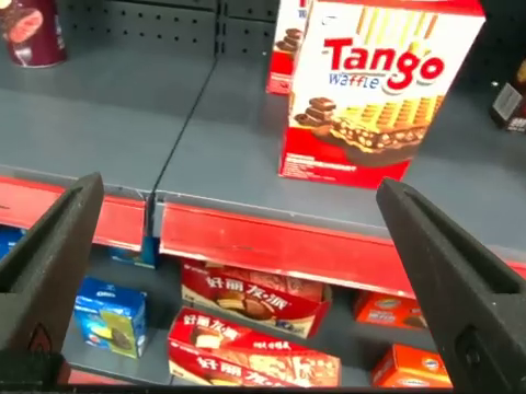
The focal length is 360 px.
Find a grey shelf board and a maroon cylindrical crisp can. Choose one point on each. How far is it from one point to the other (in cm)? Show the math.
Grey shelf board: pixel (478, 167), depth ≈ 33.1 cm
Maroon cylindrical crisp can: pixel (30, 23), depth ≈ 40.5 cm
Offset in the image plane ≈ 48.4 cm
Depth offset = 40.5 - 33.1 = 7.4 cm
Total distance = √(offset in the image plane² + depth offset²) = √(48.4² + 7.4²) = 49.0 cm
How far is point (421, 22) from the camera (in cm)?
21.7
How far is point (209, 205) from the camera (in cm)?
28.3
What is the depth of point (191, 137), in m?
0.349
